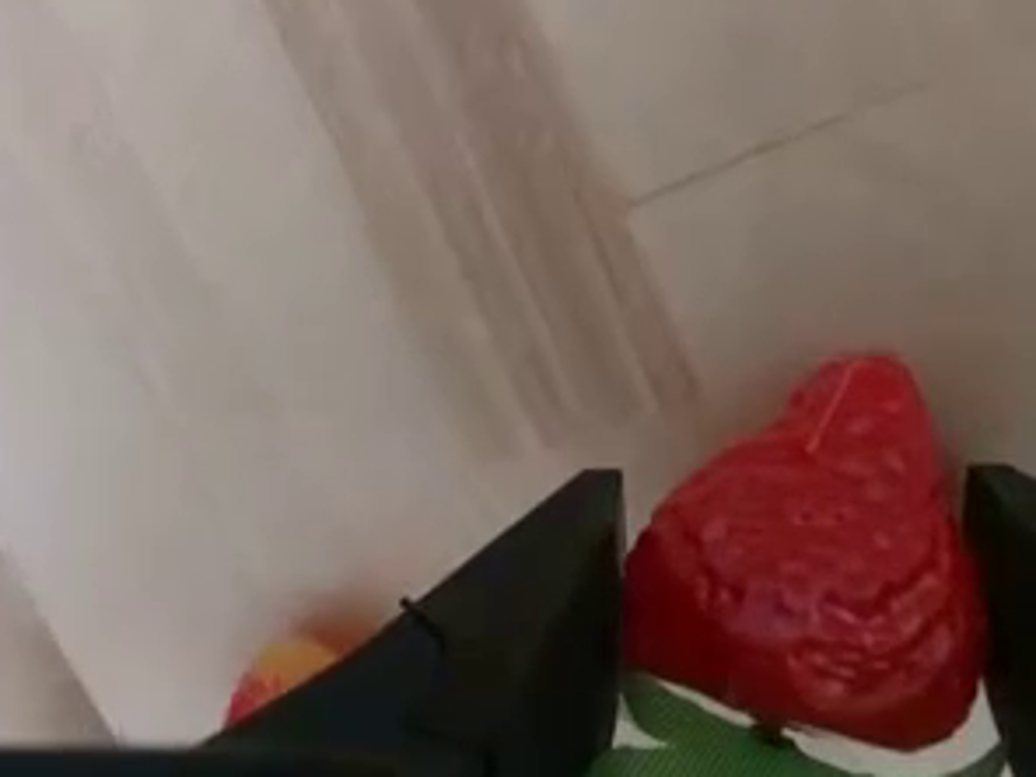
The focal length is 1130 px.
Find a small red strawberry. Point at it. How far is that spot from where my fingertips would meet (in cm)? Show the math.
Where the fingertips would meet: pixel (792, 510), depth ~ 10.9 cm
Small red strawberry: pixel (799, 565), depth ~ 8.9 cm
Ahead = object depth - fingertip depth = 8.9 - 10.9 = -2.0 cm
Right of the fingertips ~ -0.1 cm
Down from the fingertips ~ 0.1 cm
Total distance = sqrt(ahead**2 + right**2 + down**2) = sqrt((-2.0)**2 + (-0.1)**2 + 0.1**2) = 2.0 cm
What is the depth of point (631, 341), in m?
0.113
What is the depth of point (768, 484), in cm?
9.3
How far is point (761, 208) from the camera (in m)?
0.105
